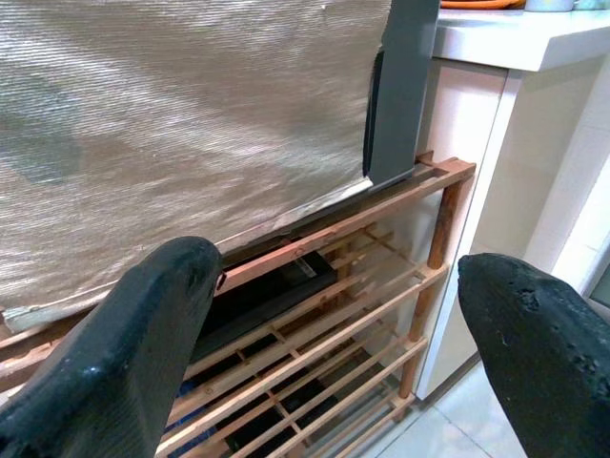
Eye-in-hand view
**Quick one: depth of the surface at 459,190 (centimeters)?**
53.9 cm.

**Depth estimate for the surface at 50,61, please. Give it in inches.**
8.0 in.

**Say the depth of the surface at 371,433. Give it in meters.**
0.808 m.

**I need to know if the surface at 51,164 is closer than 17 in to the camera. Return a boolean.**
True

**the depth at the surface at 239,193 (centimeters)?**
31.0 cm.

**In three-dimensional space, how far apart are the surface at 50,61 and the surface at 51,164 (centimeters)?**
5.7 cm.

